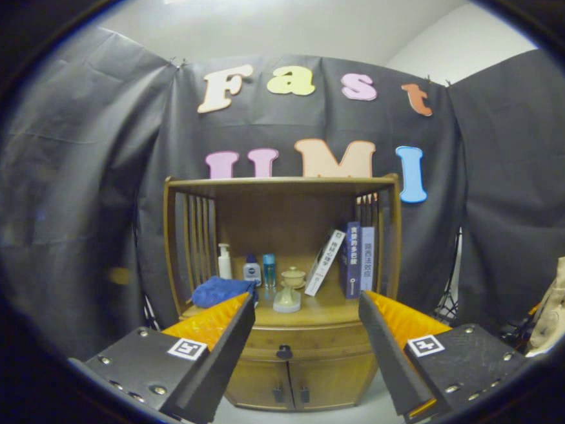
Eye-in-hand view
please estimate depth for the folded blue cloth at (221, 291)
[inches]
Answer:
The camera is 21.0 inches from the folded blue cloth at (221, 291).
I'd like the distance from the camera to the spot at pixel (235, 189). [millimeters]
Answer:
It's 570 millimeters away.
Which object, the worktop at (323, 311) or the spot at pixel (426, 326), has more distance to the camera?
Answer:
The worktop at (323, 311) sits farther back.
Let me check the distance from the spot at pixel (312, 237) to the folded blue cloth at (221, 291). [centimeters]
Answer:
Straight line: 41.5 centimeters.
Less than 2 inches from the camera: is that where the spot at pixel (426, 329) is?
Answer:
no
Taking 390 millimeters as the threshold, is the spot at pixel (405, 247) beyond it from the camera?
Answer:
yes
